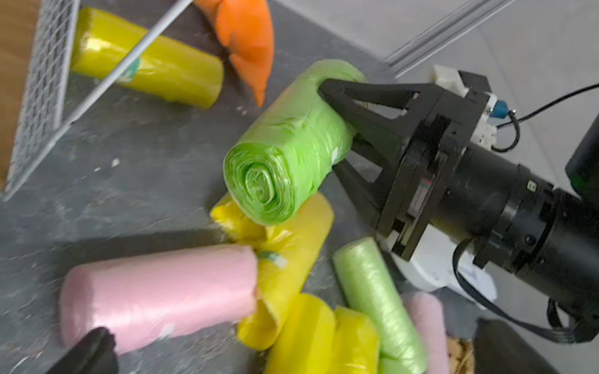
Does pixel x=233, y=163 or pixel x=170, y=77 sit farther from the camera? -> pixel x=170, y=77
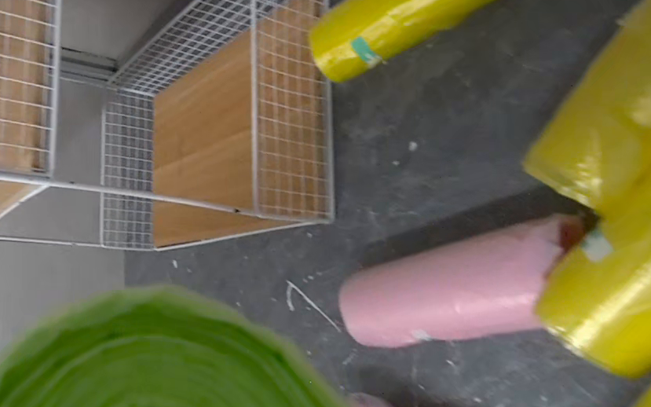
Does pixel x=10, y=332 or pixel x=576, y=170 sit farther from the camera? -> pixel x=10, y=332
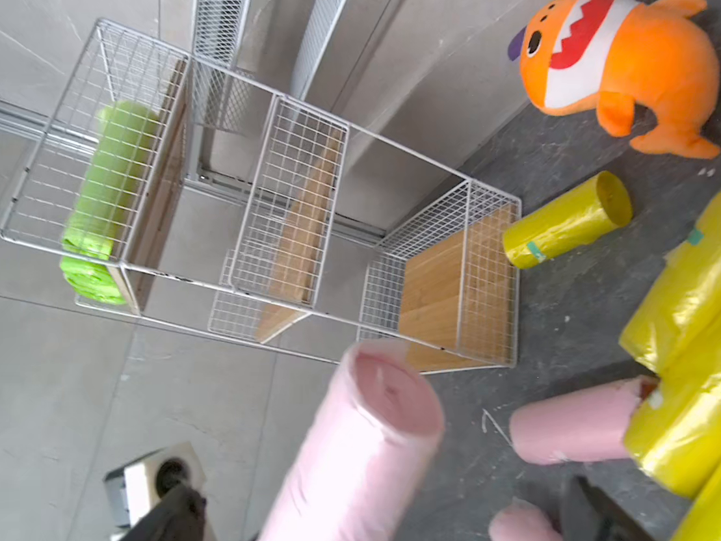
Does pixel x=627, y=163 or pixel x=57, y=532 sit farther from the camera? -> pixel x=57, y=532
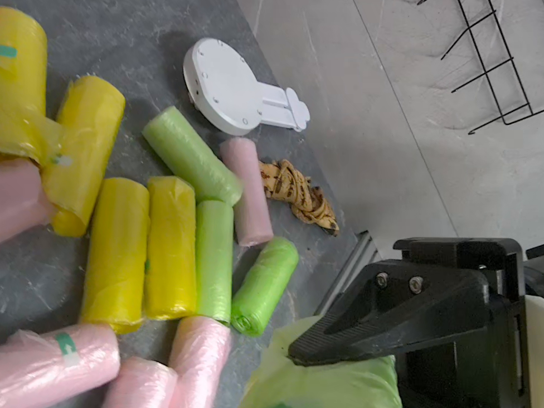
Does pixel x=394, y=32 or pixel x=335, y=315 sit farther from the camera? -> pixel x=394, y=32
